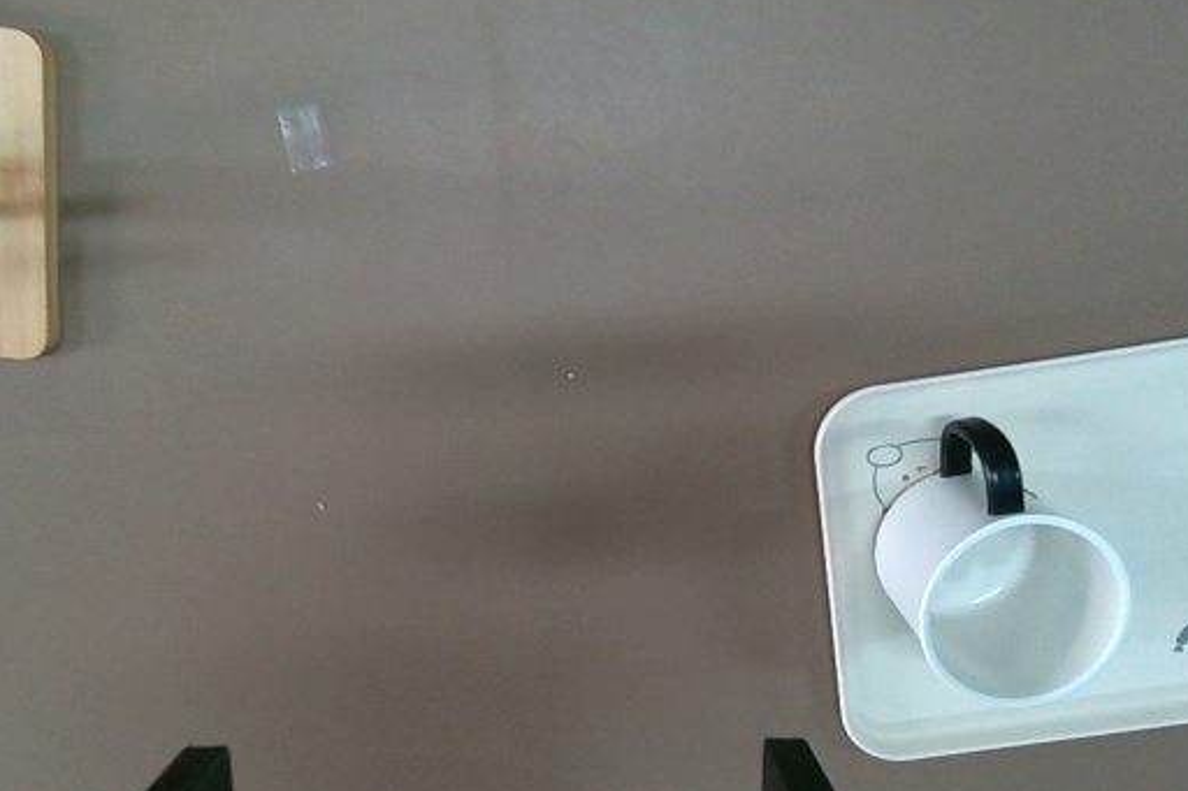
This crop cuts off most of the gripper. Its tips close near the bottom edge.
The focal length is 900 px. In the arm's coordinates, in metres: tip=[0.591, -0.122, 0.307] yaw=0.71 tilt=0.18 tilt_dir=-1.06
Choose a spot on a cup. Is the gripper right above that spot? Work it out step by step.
Cup: pixel (1012, 597)
Where the gripper would land: (559, 387)
Error right in the picture ~ 0.238 m
Error up in the picture ~ -0.115 m
Picture right, in the arm's axes = (cos(yaw), sin(yaw)) = (cos(0.71), sin(0.71)) = (0.758, 0.652)
Picture up, in the arm's axes = (-sin(yaw), cos(yaw)) = (-0.652, 0.758)
Move = error right * picture right + error up * picture up = 0.238 * (0.758, 0.652) + (-0.115) * (-0.652, 0.758) = (0.255, 0.068) m
Goal = tip + move = (0.591, -0.122) + (0.255, 0.068) = (0.846, -0.054) m
Length of the move = sqrt(0.255**2 + 0.068**2) = 0.264 m
Lined up (within 0.02 m)? 0.264 >= 0.02, so no
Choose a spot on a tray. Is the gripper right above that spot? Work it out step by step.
Tray: pixel (1158, 441)
Where the gripper would land: (559, 387)
Error right in the picture ~ 0.312 m
Error up in the picture ~ -0.035 m
Picture right, in the arm's axes = (cos(yaw), sin(yaw)) = (cos(0.71), sin(0.71)) = (0.758, 0.652)
Picture up, in the arm's axes = (-sin(yaw), cos(yaw)) = (-0.652, 0.758)
Move = error right * picture right + error up * picture up = 0.312 * (0.758, 0.652) + (-0.035) * (-0.652, 0.758) = (0.259, 0.177) m
Goal = tip + move = (0.591, -0.122) + (0.259, 0.177) = (0.850, 0.055) m
Length of the move = sqrt(0.259**2 + 0.177**2) = 0.314 m
Lined up (within 0.02 m)? 0.314 >= 0.02, so no
